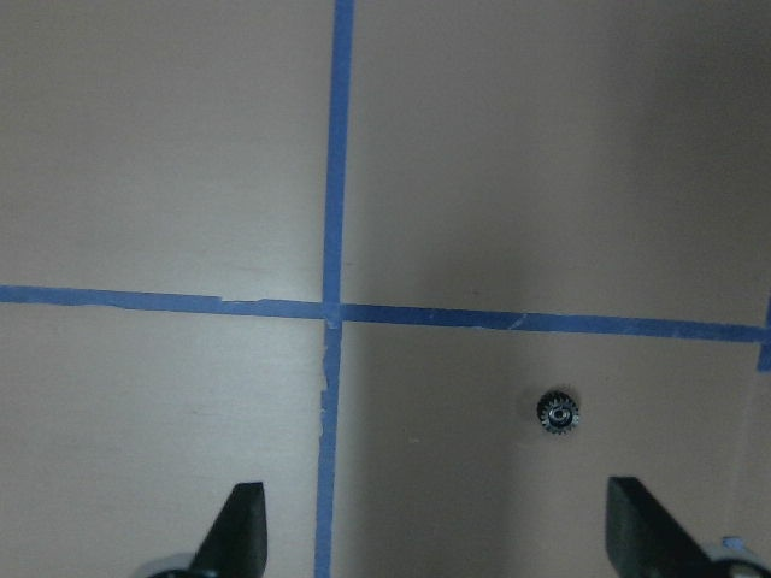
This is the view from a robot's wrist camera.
Along the gripper's forward direction, how far do the fingertips have left to the small dark bearing gear? 15.0 centimetres
What's the horizontal offset of the small dark bearing gear from the tool tip in this view? 8.1 centimetres right
